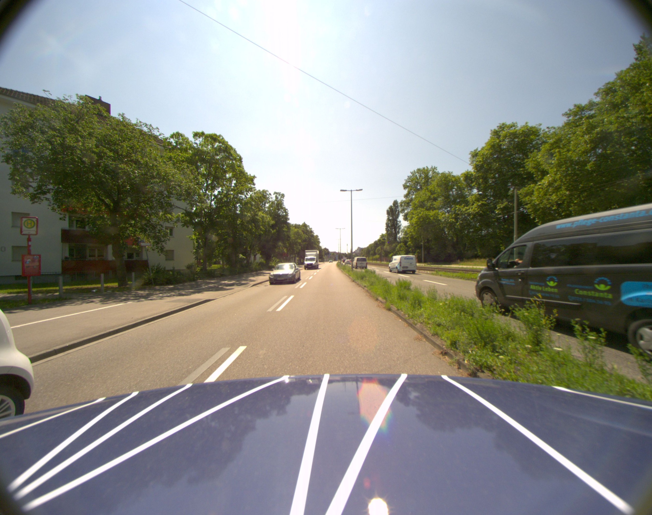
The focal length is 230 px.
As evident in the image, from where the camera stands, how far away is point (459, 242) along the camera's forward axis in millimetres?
49159

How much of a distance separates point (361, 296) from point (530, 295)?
587 centimetres

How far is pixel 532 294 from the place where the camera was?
199 inches

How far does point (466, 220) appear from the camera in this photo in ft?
134

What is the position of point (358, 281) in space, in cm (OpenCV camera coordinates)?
(202, 136, 1494)

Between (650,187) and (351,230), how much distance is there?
27043 millimetres

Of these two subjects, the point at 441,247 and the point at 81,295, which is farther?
the point at 441,247

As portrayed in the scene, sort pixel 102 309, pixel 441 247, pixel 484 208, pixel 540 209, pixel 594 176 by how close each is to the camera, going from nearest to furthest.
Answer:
pixel 102 309
pixel 594 176
pixel 540 209
pixel 484 208
pixel 441 247

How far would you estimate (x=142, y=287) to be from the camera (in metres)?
13.1

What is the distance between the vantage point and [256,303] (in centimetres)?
938

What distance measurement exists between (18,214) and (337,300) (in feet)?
87.7

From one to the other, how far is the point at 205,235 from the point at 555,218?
142ft

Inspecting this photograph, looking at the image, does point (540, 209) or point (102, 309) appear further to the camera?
point (540, 209)

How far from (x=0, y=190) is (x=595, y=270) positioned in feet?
107

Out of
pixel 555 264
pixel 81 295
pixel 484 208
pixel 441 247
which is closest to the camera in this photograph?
pixel 555 264

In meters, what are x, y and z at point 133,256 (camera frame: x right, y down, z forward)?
(-20.37, -0.43, 24.11)

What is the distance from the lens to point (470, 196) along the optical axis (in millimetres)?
44322

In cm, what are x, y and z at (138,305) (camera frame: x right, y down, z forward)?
(-715, 171, 868)

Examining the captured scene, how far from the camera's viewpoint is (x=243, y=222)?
976 inches

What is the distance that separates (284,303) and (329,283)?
279 inches

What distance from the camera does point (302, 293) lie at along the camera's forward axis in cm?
1145

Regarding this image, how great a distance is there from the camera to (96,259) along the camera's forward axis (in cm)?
2154

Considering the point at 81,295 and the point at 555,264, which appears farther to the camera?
the point at 81,295
